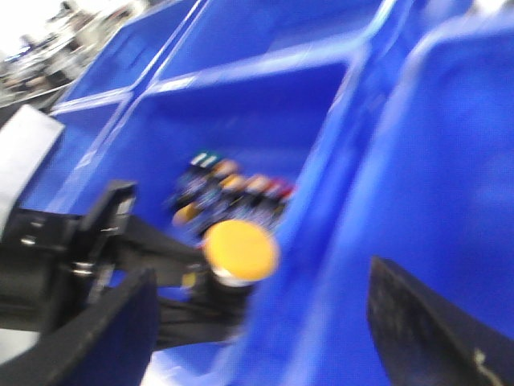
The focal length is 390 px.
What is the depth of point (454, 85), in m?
0.302
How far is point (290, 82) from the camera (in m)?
0.437
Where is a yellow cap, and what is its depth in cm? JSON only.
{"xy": [239, 247], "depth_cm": 19.7}
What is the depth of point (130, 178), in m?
0.627
